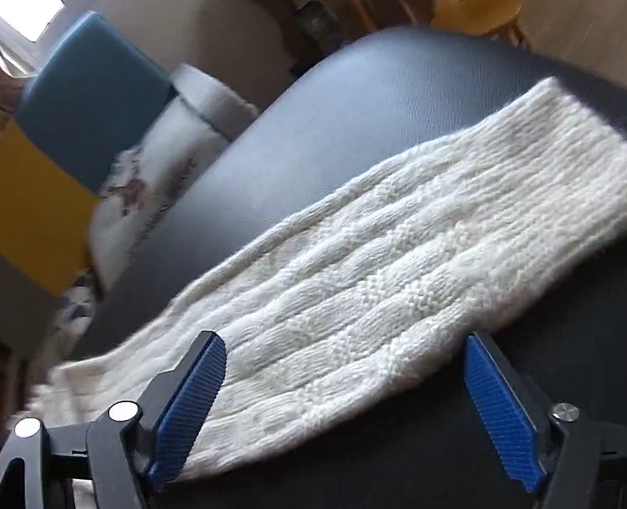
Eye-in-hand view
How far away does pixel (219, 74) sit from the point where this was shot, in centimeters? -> The camera is 110.6 cm from pixel (219, 74).
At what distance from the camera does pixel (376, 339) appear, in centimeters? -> Its depth is about 13.6 cm.
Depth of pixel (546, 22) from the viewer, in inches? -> 29.8 in or so.
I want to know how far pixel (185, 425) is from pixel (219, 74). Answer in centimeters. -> Approximately 124.5 cm.
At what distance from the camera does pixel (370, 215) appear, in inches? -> I'd estimate 6.5 in.
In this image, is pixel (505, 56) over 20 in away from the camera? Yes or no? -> no
